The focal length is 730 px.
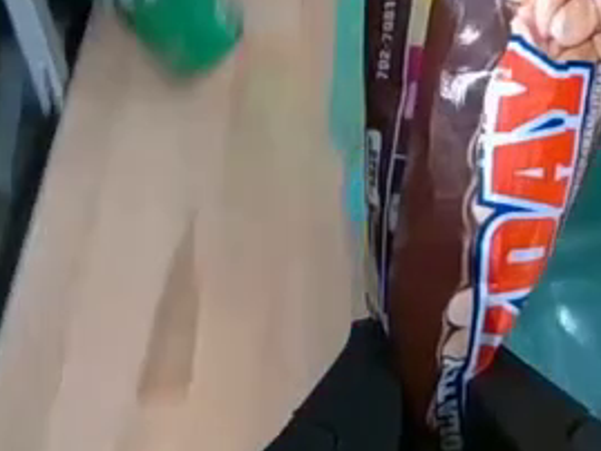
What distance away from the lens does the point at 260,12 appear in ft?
1.612

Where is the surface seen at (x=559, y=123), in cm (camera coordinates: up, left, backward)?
(1.0, -2.7, -7.2)

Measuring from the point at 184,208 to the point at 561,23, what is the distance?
360 millimetres

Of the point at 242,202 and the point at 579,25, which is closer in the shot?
the point at 579,25

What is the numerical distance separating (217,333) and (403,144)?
29.4 centimetres

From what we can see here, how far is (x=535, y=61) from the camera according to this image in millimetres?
71

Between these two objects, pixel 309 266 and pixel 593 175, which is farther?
pixel 309 266

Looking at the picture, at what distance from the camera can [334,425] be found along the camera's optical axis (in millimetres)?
71

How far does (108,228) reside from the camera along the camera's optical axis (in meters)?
0.437

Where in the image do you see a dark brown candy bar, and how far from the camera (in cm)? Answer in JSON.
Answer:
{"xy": [497, 119], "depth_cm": 7.2}

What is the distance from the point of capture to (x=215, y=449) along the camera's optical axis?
324 millimetres

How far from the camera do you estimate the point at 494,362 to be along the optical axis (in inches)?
3.47

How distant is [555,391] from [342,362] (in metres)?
0.025

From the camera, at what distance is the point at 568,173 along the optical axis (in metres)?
0.074

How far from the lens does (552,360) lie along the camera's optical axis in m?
0.275

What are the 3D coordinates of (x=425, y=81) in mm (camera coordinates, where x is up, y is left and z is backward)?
(14, -13, -72)

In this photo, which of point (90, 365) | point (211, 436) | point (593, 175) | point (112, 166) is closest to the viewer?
point (593, 175)

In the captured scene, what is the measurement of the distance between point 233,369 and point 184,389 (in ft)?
0.087
